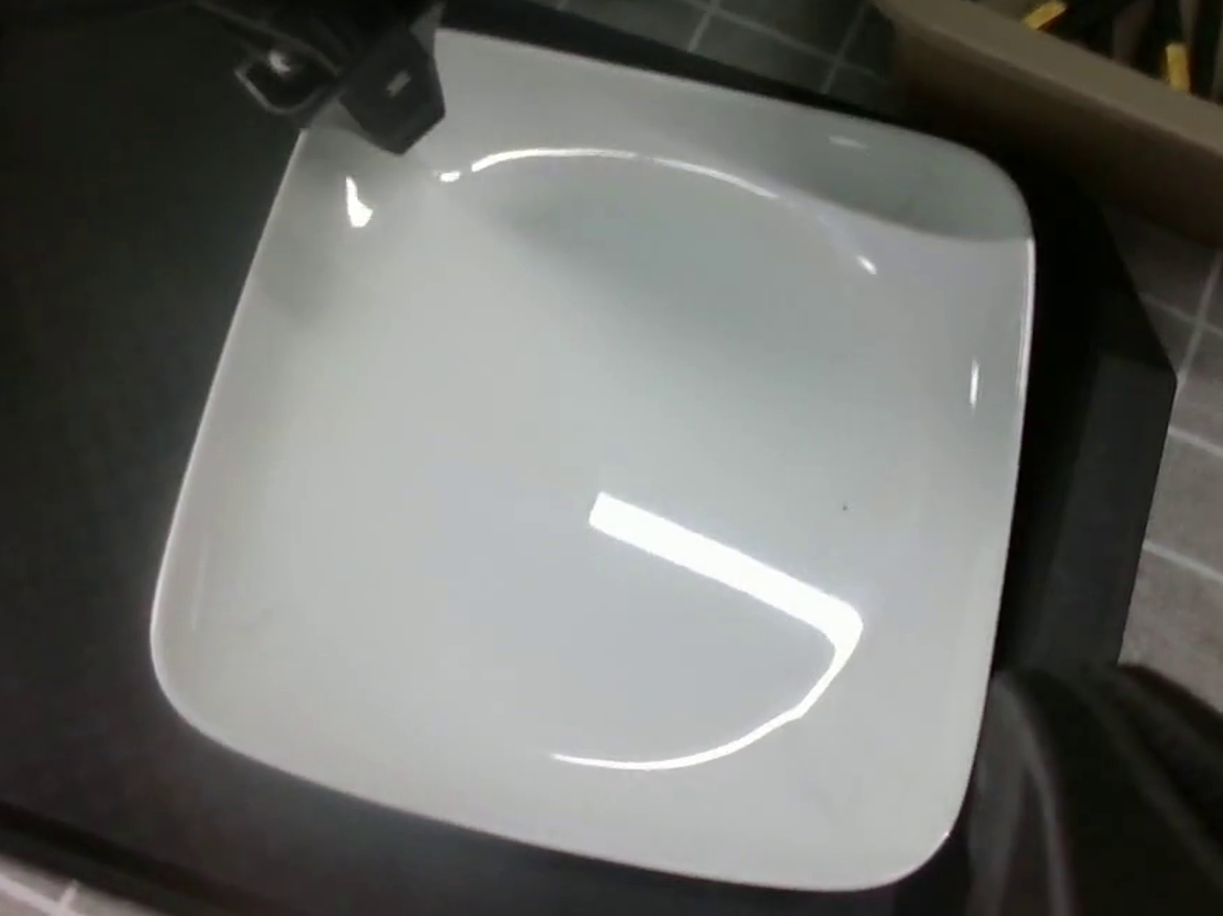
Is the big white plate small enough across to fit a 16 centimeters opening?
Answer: No
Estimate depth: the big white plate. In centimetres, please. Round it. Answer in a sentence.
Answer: From the viewpoint of this photo, the big white plate is 39 centimeters away.
